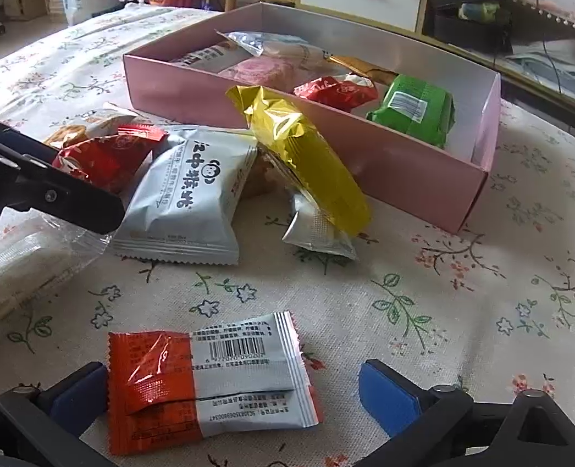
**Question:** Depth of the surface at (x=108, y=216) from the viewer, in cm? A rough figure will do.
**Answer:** 15 cm.

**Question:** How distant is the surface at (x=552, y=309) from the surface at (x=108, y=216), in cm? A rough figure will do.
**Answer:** 22 cm.

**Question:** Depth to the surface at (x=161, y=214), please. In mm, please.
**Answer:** 182 mm.

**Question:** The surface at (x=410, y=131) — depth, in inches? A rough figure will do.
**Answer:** 9 in.

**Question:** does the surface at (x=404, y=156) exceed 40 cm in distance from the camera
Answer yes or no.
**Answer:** No.

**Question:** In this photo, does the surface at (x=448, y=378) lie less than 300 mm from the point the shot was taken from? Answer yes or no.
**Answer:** Yes.

